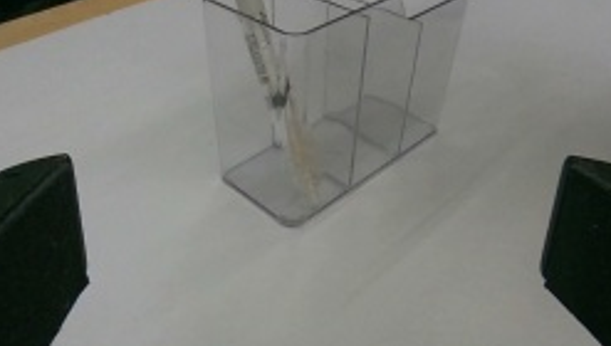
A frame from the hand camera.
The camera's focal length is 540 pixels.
The distance from the camera to the spot at pixel (476, 16) is 47.1 centimeters.
Straight-line distance, the spot at pixel (476, 16) to the spot at pixel (243, 307): 35.2 centimeters.
Measured from the camera, the spot at pixel (243, 307) is 22.9 centimeters away.
